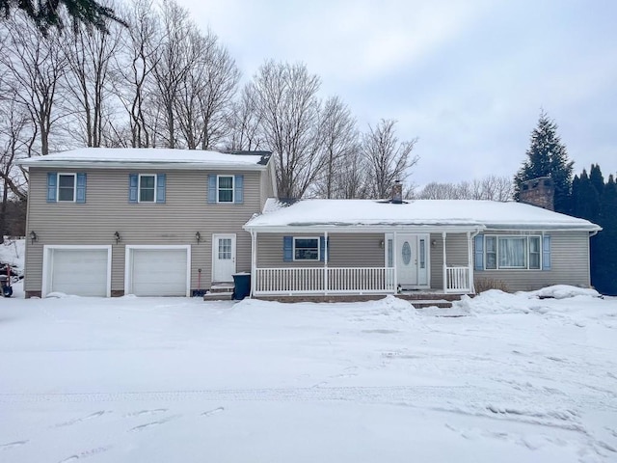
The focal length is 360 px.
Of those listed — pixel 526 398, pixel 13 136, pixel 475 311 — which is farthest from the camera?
pixel 13 136

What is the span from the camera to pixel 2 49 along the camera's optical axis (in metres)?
19.1

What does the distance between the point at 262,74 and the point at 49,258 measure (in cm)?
1736

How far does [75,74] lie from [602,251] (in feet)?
97.4

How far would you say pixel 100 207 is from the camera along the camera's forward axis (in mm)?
13070

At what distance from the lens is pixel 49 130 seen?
21.5 metres

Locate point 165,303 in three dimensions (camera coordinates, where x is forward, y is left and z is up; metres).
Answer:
(11.23, 4.52, -2.27)

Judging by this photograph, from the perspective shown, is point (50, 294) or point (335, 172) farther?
point (335, 172)

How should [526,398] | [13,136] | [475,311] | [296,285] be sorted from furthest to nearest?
[13,136]
[296,285]
[475,311]
[526,398]

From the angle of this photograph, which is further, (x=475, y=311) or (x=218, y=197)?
(x=218, y=197)

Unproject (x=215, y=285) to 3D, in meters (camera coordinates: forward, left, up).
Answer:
(12.51, 3.27, -1.92)

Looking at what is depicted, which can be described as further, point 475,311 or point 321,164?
point 321,164

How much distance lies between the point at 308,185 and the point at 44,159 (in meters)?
15.1

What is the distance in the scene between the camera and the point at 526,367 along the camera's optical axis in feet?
17.0

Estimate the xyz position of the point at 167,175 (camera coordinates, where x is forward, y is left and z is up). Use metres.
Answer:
(13.26, 5.26, 2.10)

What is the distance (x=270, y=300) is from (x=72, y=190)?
8.48 meters

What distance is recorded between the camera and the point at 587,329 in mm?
7684

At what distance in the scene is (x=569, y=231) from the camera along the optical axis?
43.5ft

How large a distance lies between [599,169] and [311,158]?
1578 cm

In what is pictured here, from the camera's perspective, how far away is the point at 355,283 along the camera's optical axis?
1261 centimetres

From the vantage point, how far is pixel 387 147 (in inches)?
1040

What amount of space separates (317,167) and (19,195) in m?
18.3

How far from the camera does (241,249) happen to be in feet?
43.6
